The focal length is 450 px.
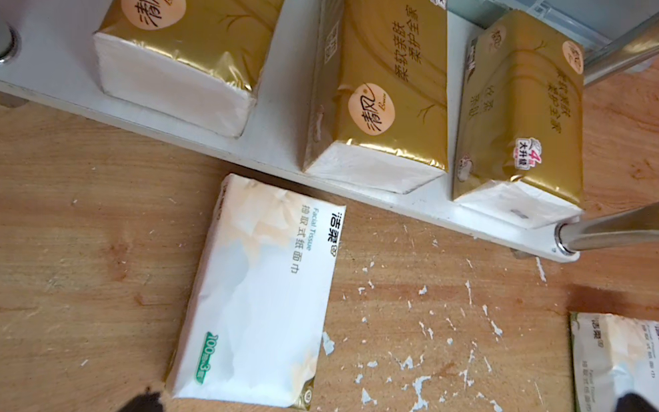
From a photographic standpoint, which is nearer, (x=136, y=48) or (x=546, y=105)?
(x=136, y=48)

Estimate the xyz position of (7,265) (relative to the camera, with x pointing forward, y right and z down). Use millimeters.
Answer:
(315, -201, 33)

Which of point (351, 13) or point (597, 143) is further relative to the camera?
point (597, 143)

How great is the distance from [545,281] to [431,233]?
15.2 centimetres

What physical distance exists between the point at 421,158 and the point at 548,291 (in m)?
0.288

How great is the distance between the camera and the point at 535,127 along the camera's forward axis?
0.321 meters

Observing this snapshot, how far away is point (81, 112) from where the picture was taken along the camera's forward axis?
0.961ft

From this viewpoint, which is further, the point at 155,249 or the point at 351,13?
the point at 155,249

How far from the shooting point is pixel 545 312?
0.466 metres

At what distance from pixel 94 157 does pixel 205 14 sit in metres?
0.157

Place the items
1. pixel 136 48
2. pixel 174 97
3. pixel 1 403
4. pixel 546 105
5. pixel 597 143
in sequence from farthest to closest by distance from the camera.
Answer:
pixel 597 143
pixel 546 105
pixel 1 403
pixel 174 97
pixel 136 48

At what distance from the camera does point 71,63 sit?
28.8 cm

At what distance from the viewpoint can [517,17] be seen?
355 mm

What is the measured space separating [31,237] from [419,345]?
304mm

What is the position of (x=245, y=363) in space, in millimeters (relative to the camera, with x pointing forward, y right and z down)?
(299, -50, 90)

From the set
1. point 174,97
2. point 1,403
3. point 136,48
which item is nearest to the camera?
point 136,48

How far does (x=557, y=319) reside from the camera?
47.1cm

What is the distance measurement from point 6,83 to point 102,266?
12.3 centimetres

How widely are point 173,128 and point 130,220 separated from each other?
0.081 m

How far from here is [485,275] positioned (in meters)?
0.448

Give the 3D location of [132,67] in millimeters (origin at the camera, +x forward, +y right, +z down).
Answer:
(250, -105, -72)

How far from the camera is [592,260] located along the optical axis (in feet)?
1.671

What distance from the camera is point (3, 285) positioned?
31.2 centimetres
